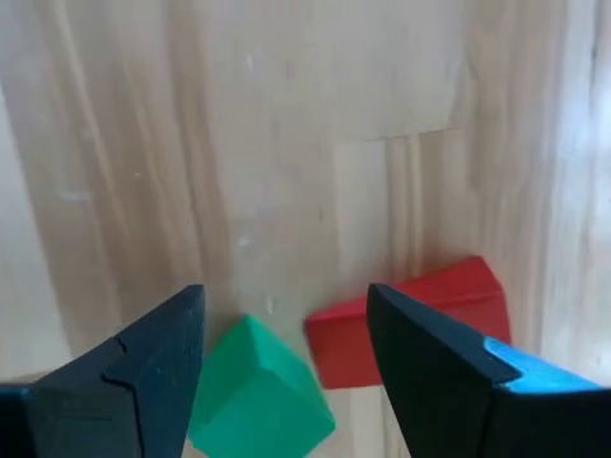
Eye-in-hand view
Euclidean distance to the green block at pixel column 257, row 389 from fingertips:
2.6 cm
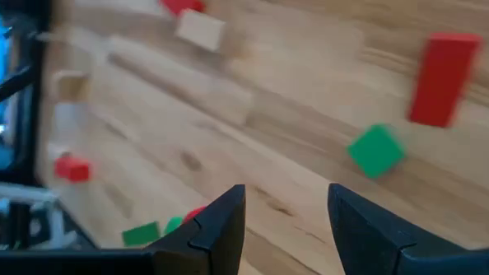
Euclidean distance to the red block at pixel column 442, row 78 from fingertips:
15.0 cm
